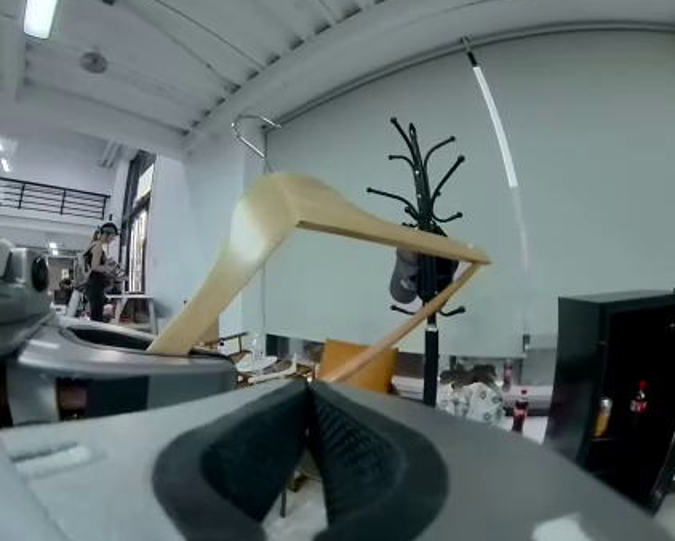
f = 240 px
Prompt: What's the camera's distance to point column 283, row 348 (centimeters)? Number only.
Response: 210.0

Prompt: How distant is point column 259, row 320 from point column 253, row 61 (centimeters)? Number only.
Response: 215.0

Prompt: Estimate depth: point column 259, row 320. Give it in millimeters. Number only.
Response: 1855

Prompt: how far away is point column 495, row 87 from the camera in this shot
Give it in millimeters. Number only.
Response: 1062

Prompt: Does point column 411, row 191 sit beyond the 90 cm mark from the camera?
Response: Yes

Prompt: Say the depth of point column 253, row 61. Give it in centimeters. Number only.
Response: 151.6

